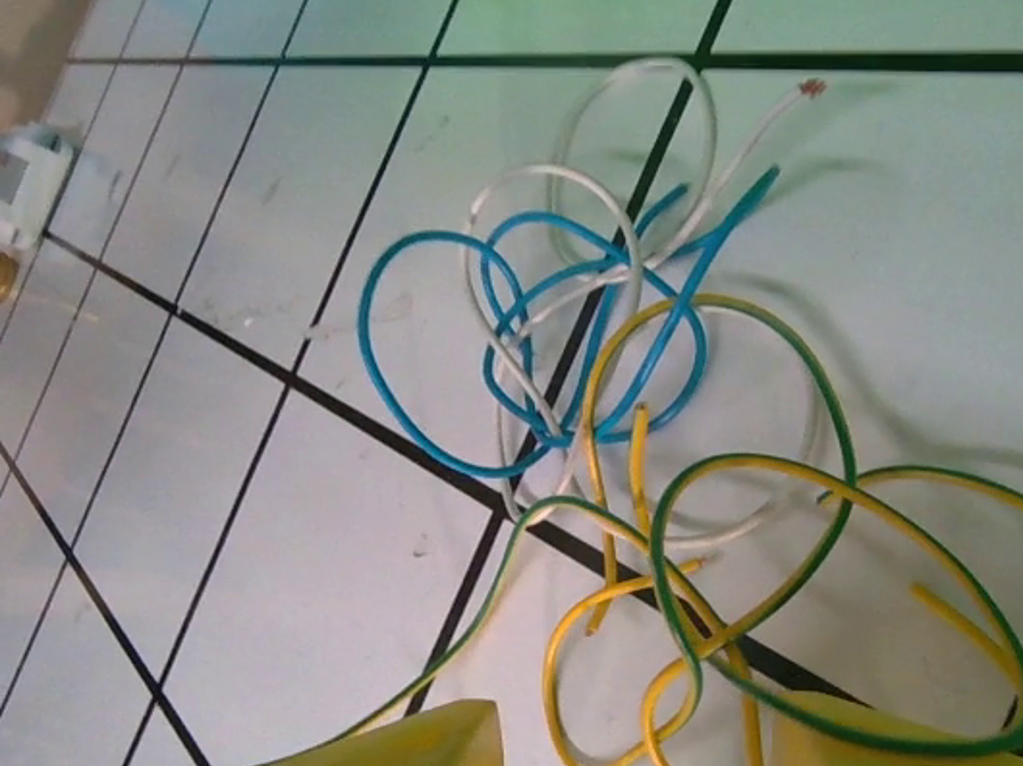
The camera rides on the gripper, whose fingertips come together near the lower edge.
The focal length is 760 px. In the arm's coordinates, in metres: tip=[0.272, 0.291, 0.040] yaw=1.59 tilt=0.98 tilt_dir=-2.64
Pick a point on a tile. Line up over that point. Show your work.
Tile: pixel (305, 168)
Going straight down, the gripper lands at: (744, 737)
Error right in the picture ≈ -0.139 m
Error up in the picture ≈ 0.176 m
Picture right, in the arm's axes = (cos(yaw), sin(yaw)) = (cos(1.59), sin(1.59)) = (-0.019, 1.000)
Picture up, in the arm's axes = (-sin(yaw), cos(yaw)) = (-1.000, -0.019)
Move = error right * picture right + error up * picture up = -0.139 * (-0.019, 1.000) + 0.176 * (-1.000, -0.019) = (-0.173, -0.142) m
New position = tip + move = (0.272, 0.291) + (-0.173, -0.142) = (0.099, 0.149) m
Distance to move = sqrt((-0.173)^2 + (-0.142)^2) = 0.224 m
Lined up to begin with (within 0.02 m)? 0.224 >= 0.02, so no
